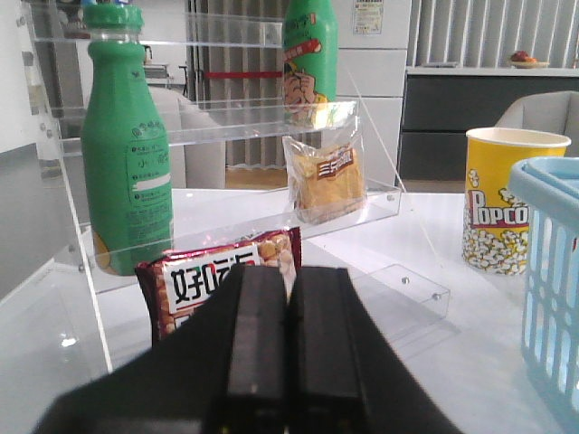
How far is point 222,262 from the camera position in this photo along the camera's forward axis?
0.352 meters

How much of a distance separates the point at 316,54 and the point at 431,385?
0.355m

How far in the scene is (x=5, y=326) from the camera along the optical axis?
0.467m

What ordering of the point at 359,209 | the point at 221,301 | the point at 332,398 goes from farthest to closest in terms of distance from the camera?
the point at 359,209 → the point at 221,301 → the point at 332,398

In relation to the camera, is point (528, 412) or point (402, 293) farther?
point (402, 293)

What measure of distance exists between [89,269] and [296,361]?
293 millimetres

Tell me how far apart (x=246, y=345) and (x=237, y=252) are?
282mm

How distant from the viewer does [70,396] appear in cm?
6.5

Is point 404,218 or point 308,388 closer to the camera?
point 308,388

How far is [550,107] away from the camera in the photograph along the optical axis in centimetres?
160.2

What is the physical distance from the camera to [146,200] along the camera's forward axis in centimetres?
35.3

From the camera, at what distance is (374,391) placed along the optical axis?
72 mm

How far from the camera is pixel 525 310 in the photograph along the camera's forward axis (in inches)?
15.93

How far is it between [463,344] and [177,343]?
1.426 feet

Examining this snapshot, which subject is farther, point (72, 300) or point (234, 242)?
point (72, 300)

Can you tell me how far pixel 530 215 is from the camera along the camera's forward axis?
38.4cm

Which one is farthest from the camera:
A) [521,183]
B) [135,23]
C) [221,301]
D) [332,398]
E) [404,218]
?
[404,218]

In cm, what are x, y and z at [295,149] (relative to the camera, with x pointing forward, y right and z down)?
(45.9, 0.5, -4.9)

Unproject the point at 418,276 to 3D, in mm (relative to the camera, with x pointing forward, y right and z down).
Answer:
(520, 150, 93)

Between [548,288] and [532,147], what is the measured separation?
225mm

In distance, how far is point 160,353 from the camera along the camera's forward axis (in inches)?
3.00

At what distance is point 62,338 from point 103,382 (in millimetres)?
447

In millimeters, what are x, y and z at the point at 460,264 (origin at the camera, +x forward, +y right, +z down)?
(621, 236, 94)
